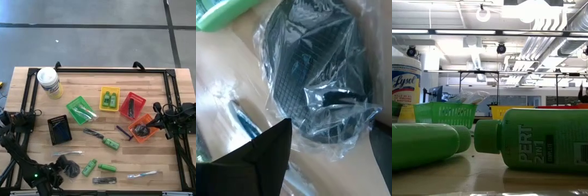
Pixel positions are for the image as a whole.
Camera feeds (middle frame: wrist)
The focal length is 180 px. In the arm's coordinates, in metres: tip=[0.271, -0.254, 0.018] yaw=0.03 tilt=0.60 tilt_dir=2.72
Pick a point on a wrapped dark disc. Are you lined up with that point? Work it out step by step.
Wrapped dark disc: at (314, 76)
Where the gripper would land if lowered vertically: (331, 130)
Gap right in the image ≈ -0.009 m
Gap up in the image ≈ 0.032 m
Image right, in the arm's axes = (cos(yaw), sin(yaw)) = (cos(0.03), sin(0.03)) = (1.000, 0.030)
Image up, in the arm's axes = (-sin(yaw), cos(yaw)) = (-0.030, 1.000)
Move = gap right × image right + gap up × image up = -0.009 × (1.000, 0.030) + 0.032 × (-0.030, 1.000) = (-0.010, 0.032) m
New position = tip + move = (0.271, -0.254) + (-0.010, 0.032) = (0.261, -0.222) m
Distance to move = √((-0.010)² + 0.032²) = 0.034 m
Lined up (within 0.02 m)? 0.034 ≥ 0.02, so no
